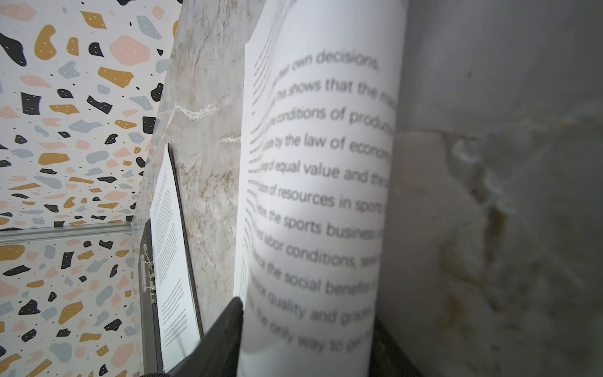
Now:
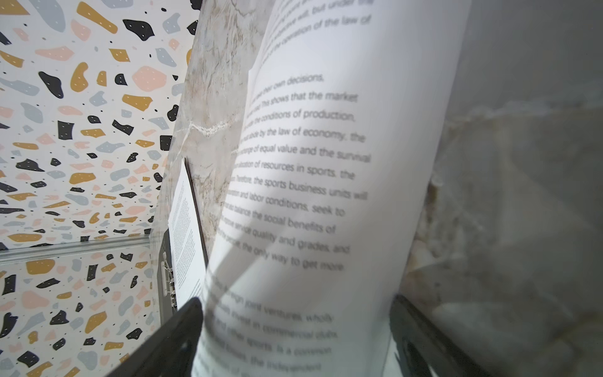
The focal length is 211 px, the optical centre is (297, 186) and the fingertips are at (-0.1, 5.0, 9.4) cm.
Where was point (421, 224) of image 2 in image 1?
[475, 263]
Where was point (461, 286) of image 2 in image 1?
[535, 358]
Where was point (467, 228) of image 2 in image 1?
[554, 279]
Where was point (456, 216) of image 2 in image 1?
[537, 260]
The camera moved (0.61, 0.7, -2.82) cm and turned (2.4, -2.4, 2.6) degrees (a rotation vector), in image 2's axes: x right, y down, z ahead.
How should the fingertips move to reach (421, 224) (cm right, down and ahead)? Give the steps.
Same point in image 1: (475, 263)
Lens distortion: small
Without the rotation = (475, 263) rotated by (-2.4, 2.4, -2.6) degrees = (498, 267)
Parallax in x = 498 - 421 = 77 px
Pixels from centre = 498 - 297 = 201 px
Depth = (focal length · move right - pixels from centre · move ahead) / parallax = (211 · 0.61 - 201 · (-2.82)) / 77 = (128.71 - (-566.82)) / 77 = 695.53 / 77 = 9.0 cm
Right of the camera = (x - centre x) · depth / focal length = (421 - 297) · 9.0 / 211 = 5.3 cm
Down from the camera = (y - centre y) · depth / focal length = (224 - 186) · 9.0 / 211 = 1.6 cm
From the fingertips = (right, down, depth) - fingertips = (5.3, 1.6, 9.0) - (-0.1, 5.0, 9.4) = (5.4, -3.4, -0.4) cm
Between the fingers? no
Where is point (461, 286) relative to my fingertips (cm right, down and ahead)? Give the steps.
Same point in image 1: (535, 358)
Lens distortion: small
Without the rotation = (535, 358) rotated by (-2.4, 2.4, -2.6) degrees = (574, 371)
Parallax in x = 574 - 461 = 113 px
Pixels from centre = 574 - 297 = 277 px
Depth = (focal length · move right - pixels from centre · move ahead) / parallax = (211 · 0.61 - 277 · (-2.82)) / 113 = (128.71 - (-781.14)) / 113 = 909.85 / 113 = 8.1 cm
Right of the camera ≈ 6.3 cm
Down from the camera ≈ 3.6 cm
From the fingertips = (right, down, depth) - fingertips = (6.3, 3.6, 8.1) - (-0.1, 5.0, 9.4) = (6.4, -1.4, -1.3) cm
Between the fingers? no
